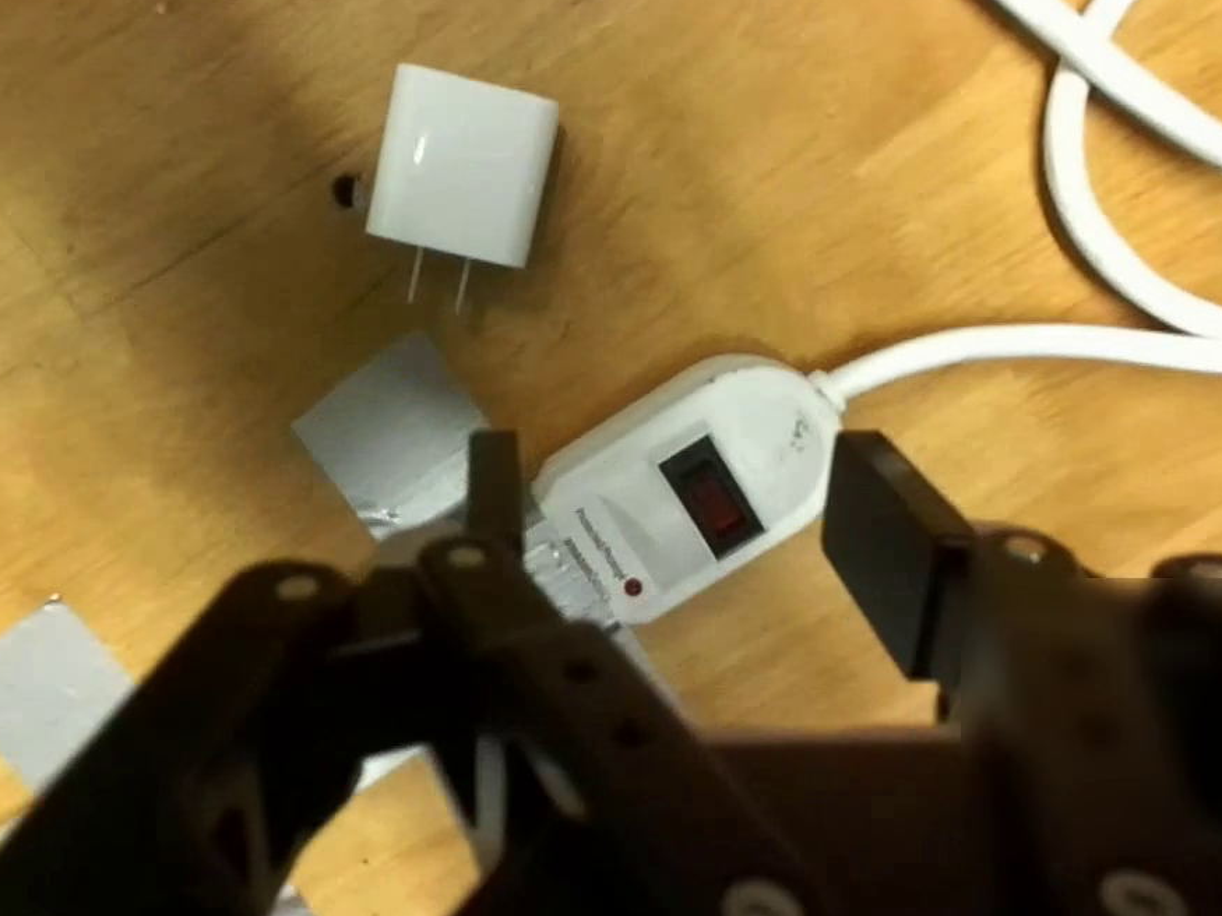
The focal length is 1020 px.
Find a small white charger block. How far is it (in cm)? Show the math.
Location: (467, 130)
Edge pixels: (441, 251), (481, 82)
Size in pixels = sqrt((481 - 441)**2 + (251 - 82)**2) = 174 px
Real size ~ 4.2 cm
Depth = focal length * real size / size in pixels = 1020 * 4.2 / 174 = 24.6 cm
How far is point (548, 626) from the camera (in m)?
0.103
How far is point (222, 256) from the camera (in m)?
0.279
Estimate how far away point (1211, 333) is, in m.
0.292
